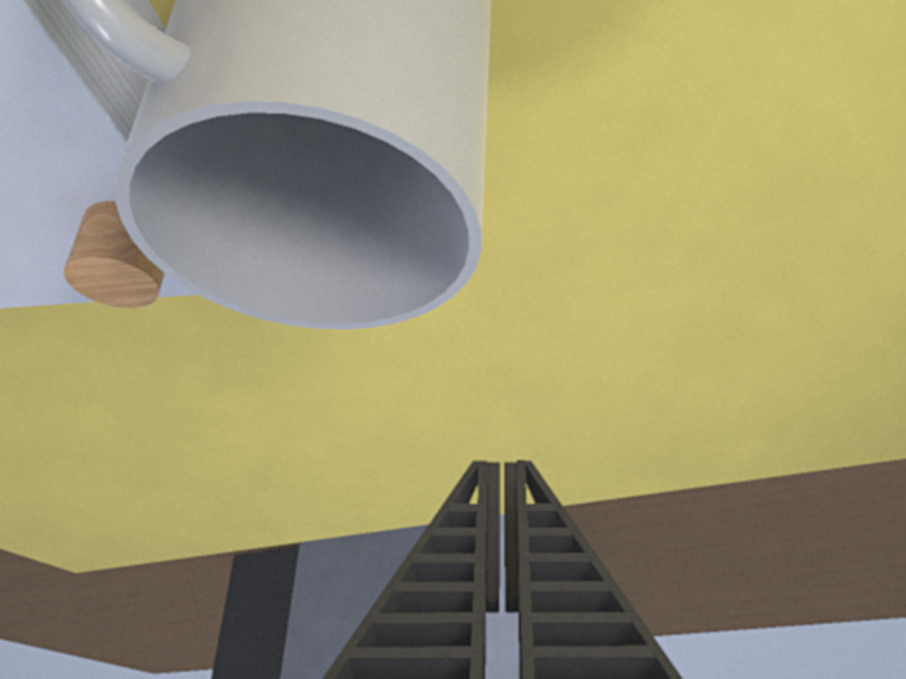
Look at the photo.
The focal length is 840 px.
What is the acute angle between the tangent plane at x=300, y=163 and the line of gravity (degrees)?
0
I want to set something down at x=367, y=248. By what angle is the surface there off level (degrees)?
90
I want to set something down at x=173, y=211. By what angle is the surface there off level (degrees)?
90
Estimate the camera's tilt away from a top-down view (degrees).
59
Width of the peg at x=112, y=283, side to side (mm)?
28
